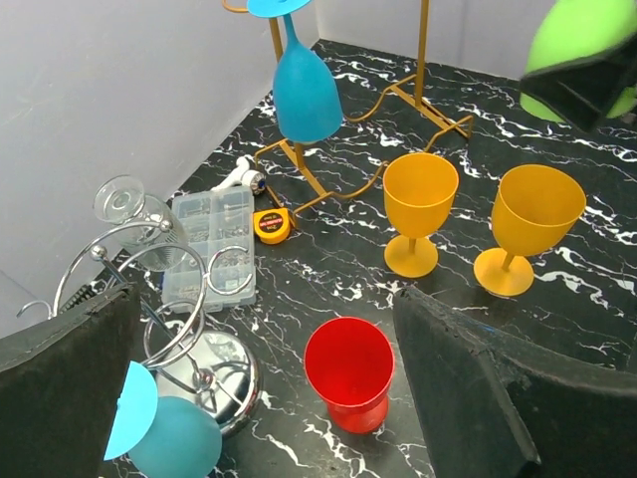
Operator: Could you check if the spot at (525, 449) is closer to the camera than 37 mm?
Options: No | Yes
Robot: No
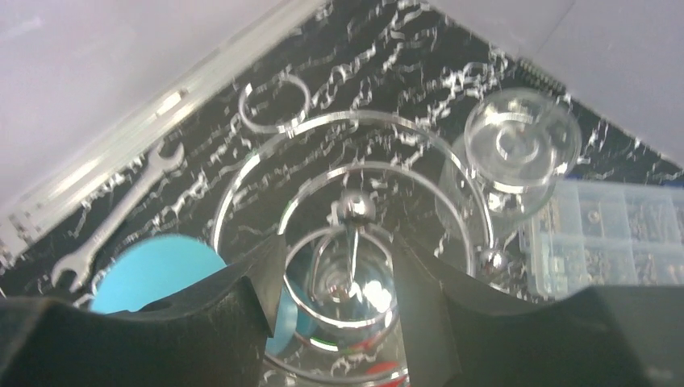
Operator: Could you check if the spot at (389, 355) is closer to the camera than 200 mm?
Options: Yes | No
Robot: No
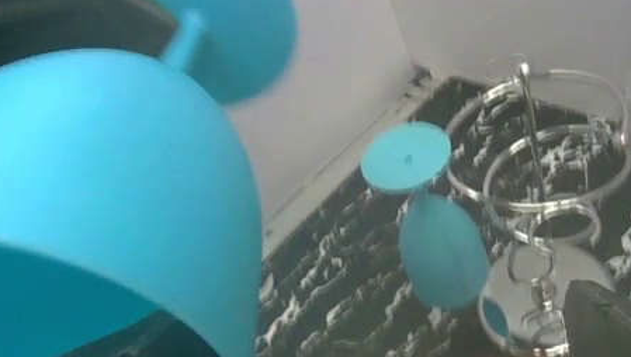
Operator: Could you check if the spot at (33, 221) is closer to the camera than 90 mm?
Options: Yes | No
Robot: No
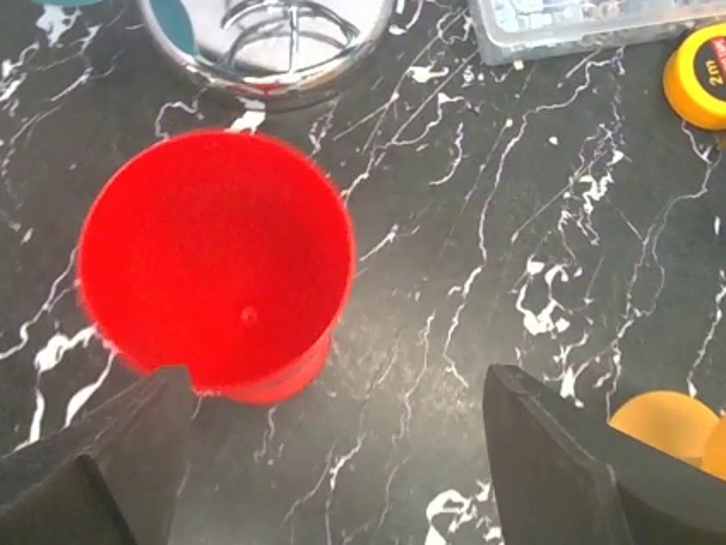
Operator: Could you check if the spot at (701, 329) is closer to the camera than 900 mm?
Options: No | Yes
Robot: Yes
